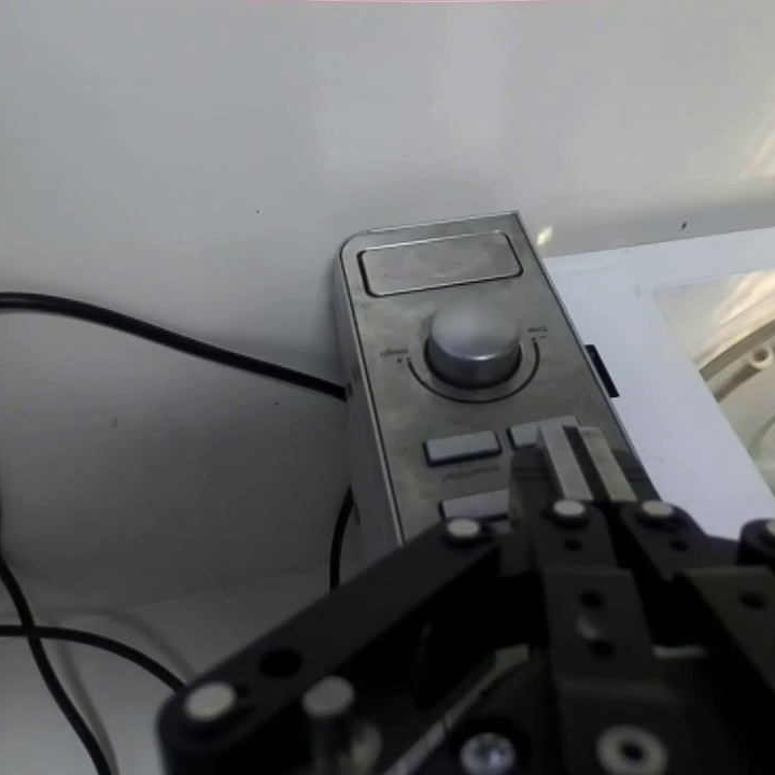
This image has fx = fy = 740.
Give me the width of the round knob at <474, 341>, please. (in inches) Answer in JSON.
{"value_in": 1.2}
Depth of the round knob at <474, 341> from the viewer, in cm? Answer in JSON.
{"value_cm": 24.2}
